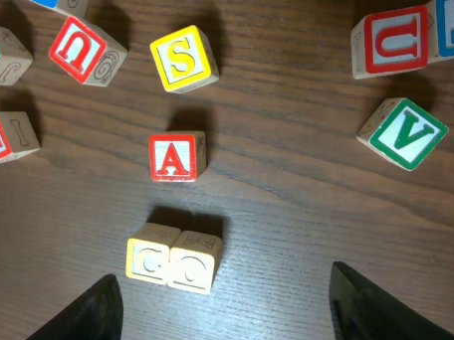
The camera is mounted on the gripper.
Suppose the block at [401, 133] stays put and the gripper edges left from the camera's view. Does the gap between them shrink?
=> no
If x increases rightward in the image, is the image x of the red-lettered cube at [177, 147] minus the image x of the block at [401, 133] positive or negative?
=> negative
